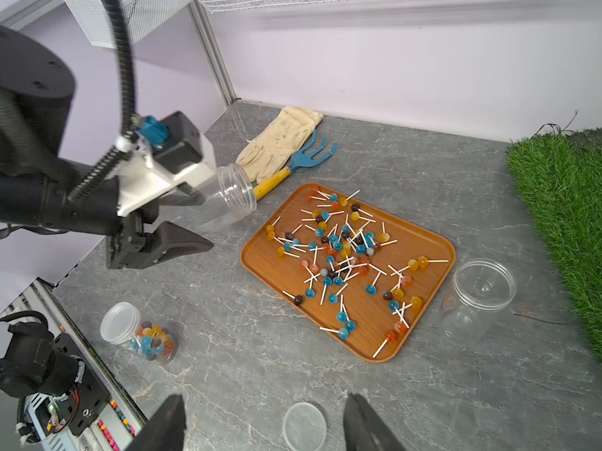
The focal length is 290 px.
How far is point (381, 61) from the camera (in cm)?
57.1
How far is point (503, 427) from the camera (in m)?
0.32
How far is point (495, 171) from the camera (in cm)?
49.8
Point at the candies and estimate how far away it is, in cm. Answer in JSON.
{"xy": [338, 257], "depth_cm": 49.3}
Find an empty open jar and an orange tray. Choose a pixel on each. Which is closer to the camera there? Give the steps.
Empty open jar: at (476, 298), depth ≈ 29.4 cm
Orange tray: at (426, 249), depth ≈ 45.4 cm
Compare the depths: 29.4 < 45.4
Closer to the camera: empty open jar
